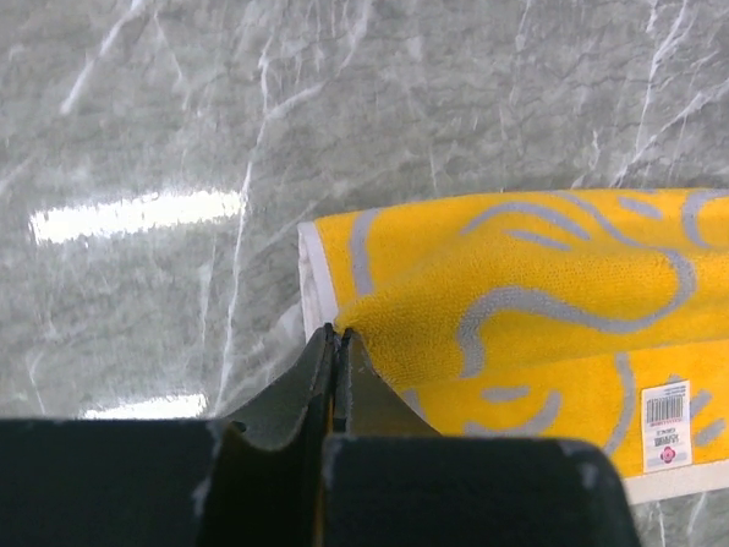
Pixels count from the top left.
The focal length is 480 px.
[request] For this image, determine the depth of the surface at 143,83. I need it in centimetres. Return JSON.
[reply] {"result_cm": 20.4}
[request] For this image, determine the depth of the surface at 110,132. I need it in centimetres. Return JSON.
[reply] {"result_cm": 20.2}
[request] For this image, determine the depth of the surface at 395,200. I need it in centimetres. Return JSON.
[reply] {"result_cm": 22.8}
[request] For this image, determine the depth of the surface at 288,184. I need it in centimetres. Return JSON.
[reply] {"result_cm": 21.8}
[request] For this image, determine the depth of the surface at 133,132. I need it in centimetres. Return JSON.
[reply] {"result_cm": 20.4}
